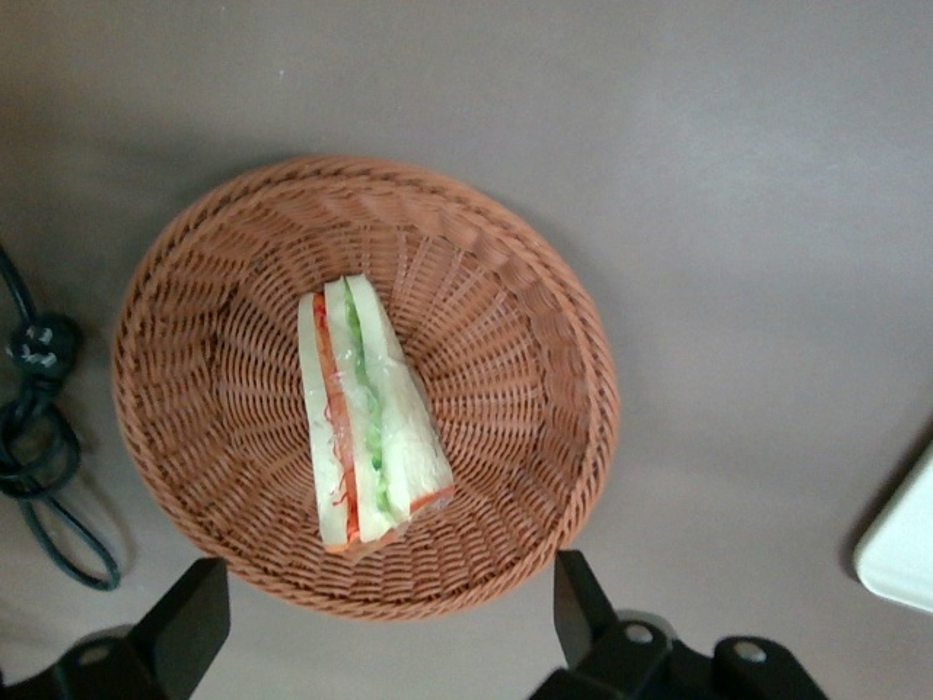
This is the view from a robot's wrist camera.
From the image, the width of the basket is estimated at 28.4 centimetres.
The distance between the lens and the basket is 34.4 centimetres.
